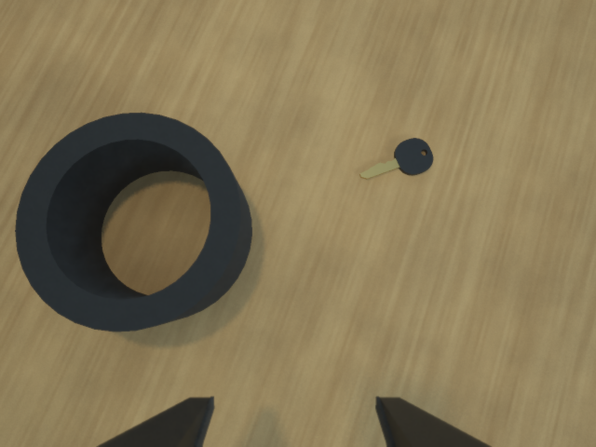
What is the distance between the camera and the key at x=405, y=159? It's about 21.9 centimetres away.
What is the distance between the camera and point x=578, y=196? It's about 22.0 centimetres away.
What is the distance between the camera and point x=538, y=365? It's about 20.2 centimetres away.
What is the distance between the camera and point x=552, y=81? It's about 23.3 centimetres away.
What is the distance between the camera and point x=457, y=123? It's about 22.7 centimetres away.
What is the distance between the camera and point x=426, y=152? It's about 22.1 centimetres away.
